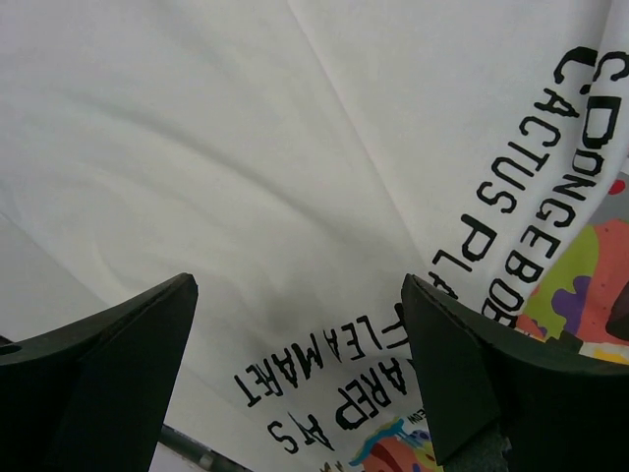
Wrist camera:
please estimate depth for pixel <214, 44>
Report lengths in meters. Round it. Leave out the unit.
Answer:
0.21
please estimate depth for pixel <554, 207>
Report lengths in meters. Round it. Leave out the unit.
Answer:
0.18
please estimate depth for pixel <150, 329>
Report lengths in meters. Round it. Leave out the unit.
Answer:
0.11
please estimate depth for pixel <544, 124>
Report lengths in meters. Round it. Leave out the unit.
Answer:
0.19
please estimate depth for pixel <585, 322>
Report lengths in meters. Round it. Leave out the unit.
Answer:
0.18
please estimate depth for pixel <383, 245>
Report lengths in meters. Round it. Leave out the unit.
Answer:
0.21
